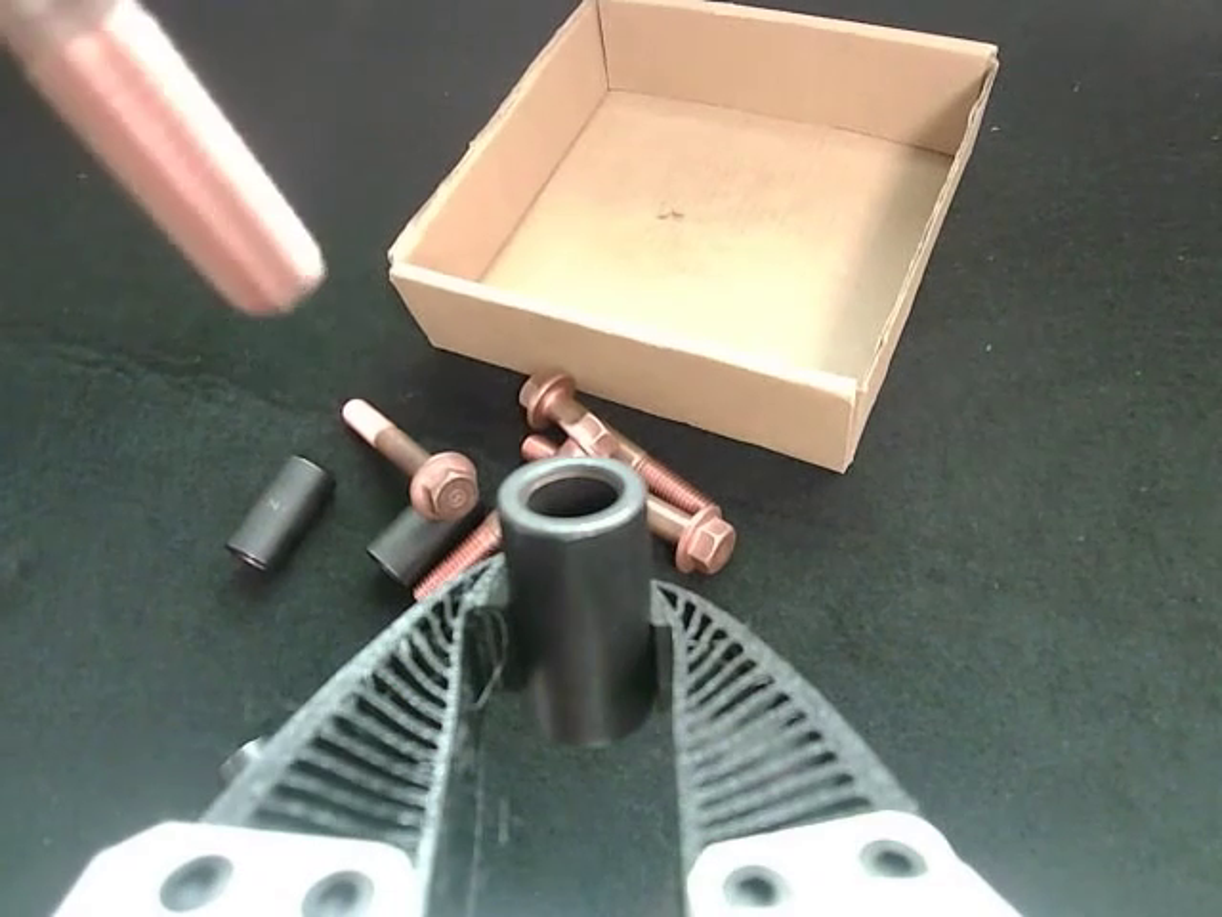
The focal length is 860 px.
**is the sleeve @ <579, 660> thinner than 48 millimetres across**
Yes

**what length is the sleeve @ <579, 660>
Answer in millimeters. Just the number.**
42

